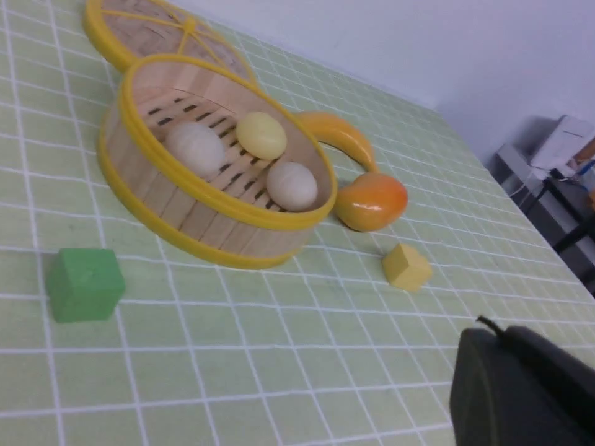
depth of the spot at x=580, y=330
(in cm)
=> 88.1 centimeters.
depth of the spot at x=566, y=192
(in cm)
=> 136.1 centimeters.
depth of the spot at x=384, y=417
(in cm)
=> 48.3 centimeters.
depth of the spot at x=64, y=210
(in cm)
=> 42.1 centimeters.
